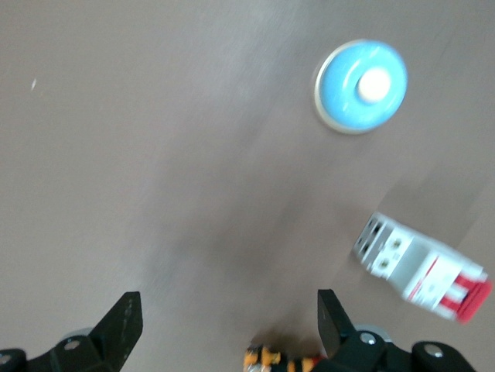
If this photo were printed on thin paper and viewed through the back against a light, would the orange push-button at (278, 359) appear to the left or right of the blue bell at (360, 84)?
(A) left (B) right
B

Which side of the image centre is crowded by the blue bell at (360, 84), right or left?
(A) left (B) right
B

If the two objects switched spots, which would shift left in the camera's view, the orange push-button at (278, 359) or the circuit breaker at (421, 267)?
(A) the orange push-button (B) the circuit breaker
B

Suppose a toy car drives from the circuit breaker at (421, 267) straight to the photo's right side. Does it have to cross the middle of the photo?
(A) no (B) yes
A

